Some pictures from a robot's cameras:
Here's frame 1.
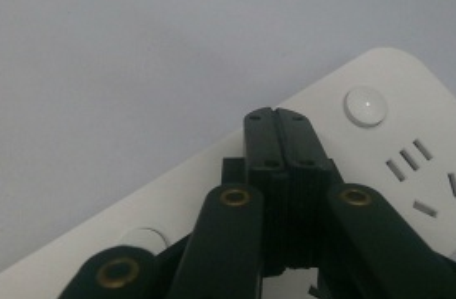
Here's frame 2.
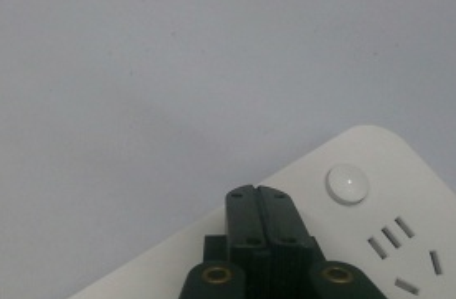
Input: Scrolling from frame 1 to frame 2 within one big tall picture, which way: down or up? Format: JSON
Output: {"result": "up"}
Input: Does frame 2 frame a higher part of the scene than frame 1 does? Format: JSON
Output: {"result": "yes"}
